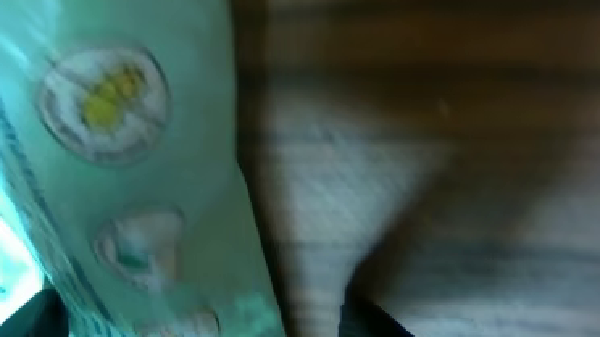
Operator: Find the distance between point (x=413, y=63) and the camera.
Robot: Roughly 7.0 cm.
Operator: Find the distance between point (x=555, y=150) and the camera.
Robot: Roughly 7.4 cm.
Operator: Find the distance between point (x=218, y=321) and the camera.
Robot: Roughly 9.2 cm.
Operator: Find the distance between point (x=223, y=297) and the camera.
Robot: Roughly 9.0 cm.
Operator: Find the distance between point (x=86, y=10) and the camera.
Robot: Roughly 5.8 cm.
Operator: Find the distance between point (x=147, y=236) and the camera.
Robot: Roughly 7.7 cm.
